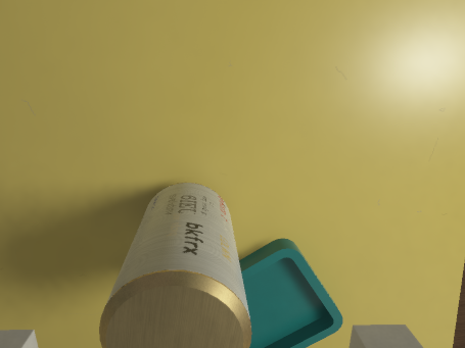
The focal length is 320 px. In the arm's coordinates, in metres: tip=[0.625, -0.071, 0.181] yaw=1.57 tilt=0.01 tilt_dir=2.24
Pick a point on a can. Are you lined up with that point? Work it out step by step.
Can: at (179, 288)
Going straight down, the gripper lands at: (200, 168)
Offset right in the picture ≈ -0.007 m
Offset up in the picture ≈ -0.014 m
Picture right, in the arm's axes = (cos(yaw), sin(yaw)) = (cos(1.57), sin(1.57)) = (0.001, 1.000)
Picture up, in the arm's axes = (-sin(yaw), cos(yaw)) = (-1.000, 0.001)
Move = offset right × picture right + offset up × picture up = -0.007 × (0.001, 1.000) + (-0.014) × (-1.000, 0.001) = (0.014, -0.007) m
Target = tip + move = (0.625, -0.071) + (0.014, -0.007) = (0.639, -0.078) m
Distance to move = √(0.014² + (-0.007)²) = 0.016 m
Lined up (within 0.02 m)? 0.016 < 0.02, so yes
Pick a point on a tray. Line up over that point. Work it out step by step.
Tray: at (284, 303)
Going straight down, the gripper lands at: (200, 168)
Offset right in the picture ≈ 0.069 m
Offset up in the picture ≈ -0.119 m
Picture right, in the arm's axes = (cos(yaw), sin(yaw)) = (cos(1.57), sin(1.57)) = (0.001, 1.000)
Picture up, in the arm's axes = (-sin(yaw), cos(yaw)) = (-1.000, 0.001)
Move = offset right × picture right + offset up × picture up = 0.069 × (0.001, 1.000) + (-0.119) × (-1.000, 0.001) = (0.119, 0.069) m
Target = tip + move = (0.625, -0.071) + (0.119, 0.069) = (0.744, -0.002) m
Distance to move = √(0.119² + 0.069²) = 0.138 m
Lined up to begin with (within 0.02 m)? 0.138 ≥ 0.02, so no
